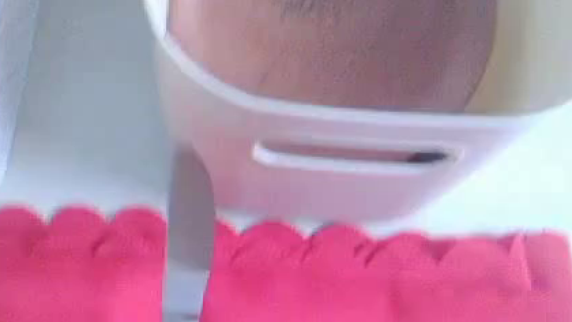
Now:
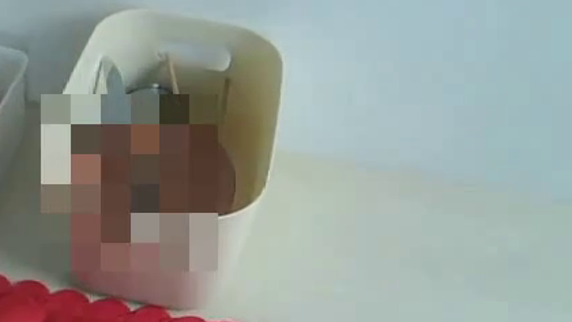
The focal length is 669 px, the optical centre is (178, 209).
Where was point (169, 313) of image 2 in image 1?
[367, 230]
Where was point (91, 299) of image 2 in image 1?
[239, 227]
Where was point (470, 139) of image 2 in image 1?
out of view
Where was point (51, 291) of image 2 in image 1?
[169, 222]
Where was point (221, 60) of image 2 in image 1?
out of view
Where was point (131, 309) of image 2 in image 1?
[304, 234]
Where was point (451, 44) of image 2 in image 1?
out of view
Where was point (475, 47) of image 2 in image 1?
out of view
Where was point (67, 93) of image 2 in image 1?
out of view
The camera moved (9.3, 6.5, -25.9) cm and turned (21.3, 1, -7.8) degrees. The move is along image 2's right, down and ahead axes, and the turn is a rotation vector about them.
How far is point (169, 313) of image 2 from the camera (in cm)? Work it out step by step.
Match in image 1: (367, 230)
Lens distortion: small
Corrected for the turn = (367, 230) rotated by (-21.3, -1, 7.8) degrees = (348, 521)
Disparity in y = 521 − 313 = 208 px
Pixels from centre = 521 − 209 = 312 px
Depth = (focal length × move down − pixels from centre × move ahead) / disparity = (669 × 6.5 − 312 × (-25.9)) / 208 = (4348.5 − (-8080.8)) / 208 = 12429.3 / 208 = 59.8 cm
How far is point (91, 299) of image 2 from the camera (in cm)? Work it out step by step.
Match in image 1: (239, 227)
Lens distortion: small
Corrected for the turn = (239, 227) rotated by (-21.3, -1, 7.8) degrees = (211, 498)
Disparity in y = 498 − 299 = 199 px
Pixels from centre = 498 − 209 = 289 px
Depth = (focal length × move down − pixels from centre × move ahead) / disparity = (669 × 6.5 − 289 × (-25.9)) / 199 = (4348.5 − (-7485.1)) / 199 = 11833.6 / 199 = 59.5 cm
